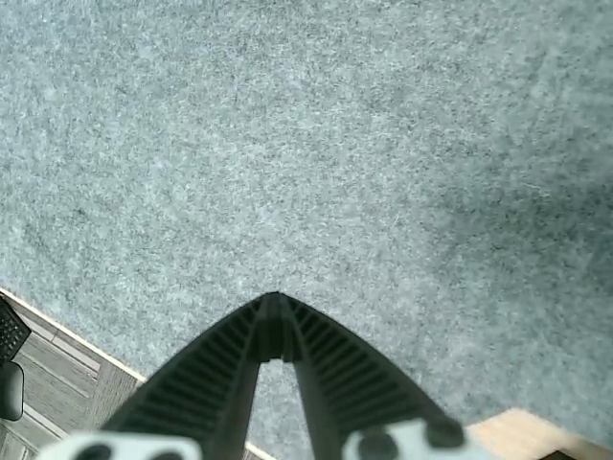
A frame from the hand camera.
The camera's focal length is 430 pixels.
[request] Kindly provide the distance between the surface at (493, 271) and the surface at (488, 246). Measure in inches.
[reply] 0.5 in.
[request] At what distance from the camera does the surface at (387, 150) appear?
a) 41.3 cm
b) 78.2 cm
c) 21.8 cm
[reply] c
